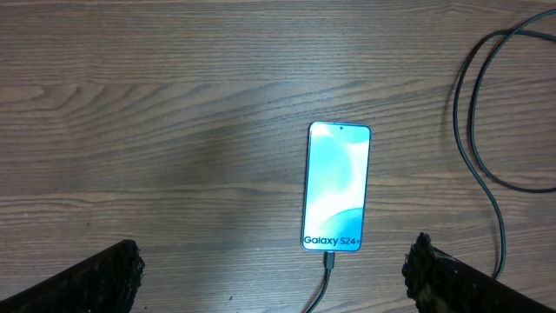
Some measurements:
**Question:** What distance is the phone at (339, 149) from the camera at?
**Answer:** Somewhere near 13.4 inches.

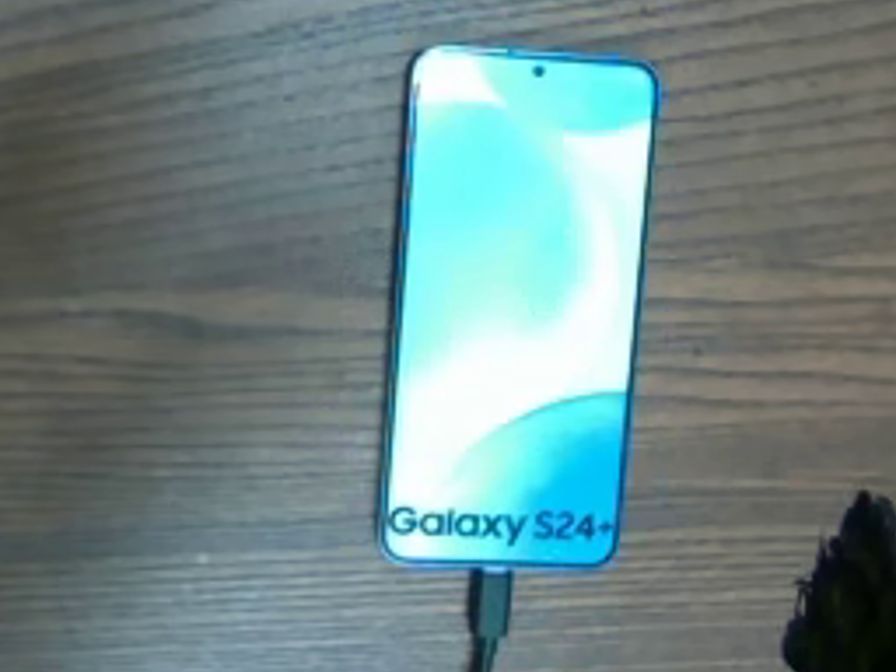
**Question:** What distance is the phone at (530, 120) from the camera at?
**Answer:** Somewhere near 13.4 inches.

